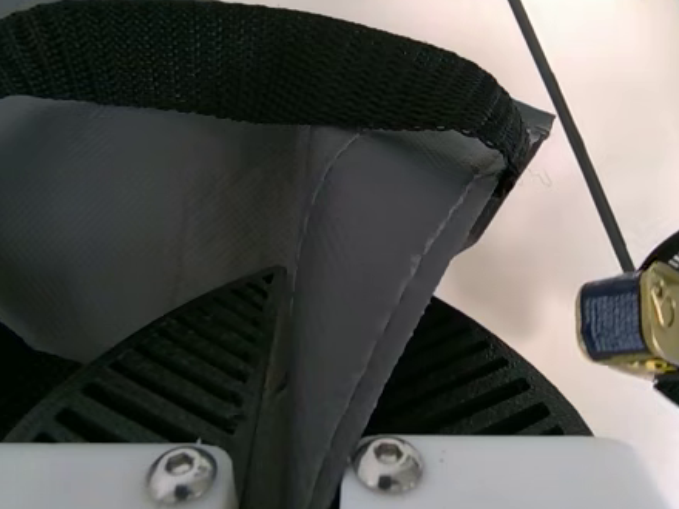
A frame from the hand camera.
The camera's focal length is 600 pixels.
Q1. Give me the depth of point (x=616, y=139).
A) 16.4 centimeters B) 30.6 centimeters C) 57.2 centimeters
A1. C

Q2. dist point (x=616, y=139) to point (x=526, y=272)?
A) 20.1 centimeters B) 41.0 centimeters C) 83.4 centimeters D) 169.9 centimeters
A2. A

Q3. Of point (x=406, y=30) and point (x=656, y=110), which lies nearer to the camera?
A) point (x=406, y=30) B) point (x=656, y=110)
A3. A

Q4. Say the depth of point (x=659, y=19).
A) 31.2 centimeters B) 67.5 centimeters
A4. B

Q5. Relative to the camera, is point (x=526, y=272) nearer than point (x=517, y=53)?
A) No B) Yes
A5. B

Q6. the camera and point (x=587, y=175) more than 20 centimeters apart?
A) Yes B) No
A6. A

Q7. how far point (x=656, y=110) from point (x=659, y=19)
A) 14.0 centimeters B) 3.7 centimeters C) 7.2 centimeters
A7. A

